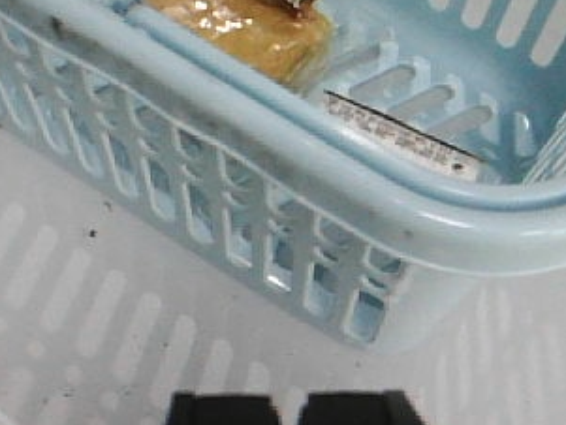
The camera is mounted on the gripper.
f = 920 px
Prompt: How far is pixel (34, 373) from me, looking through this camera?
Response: Its depth is about 38.8 centimeters.

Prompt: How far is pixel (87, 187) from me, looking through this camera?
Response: Its depth is about 42.9 centimeters.

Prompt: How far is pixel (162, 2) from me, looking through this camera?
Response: Its depth is about 41.1 centimeters.

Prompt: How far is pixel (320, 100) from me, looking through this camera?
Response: Its depth is about 38.7 centimeters.

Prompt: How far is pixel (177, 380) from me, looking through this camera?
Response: Its depth is about 39.1 centimeters.

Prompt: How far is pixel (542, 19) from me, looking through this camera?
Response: Its depth is about 42.3 centimeters.

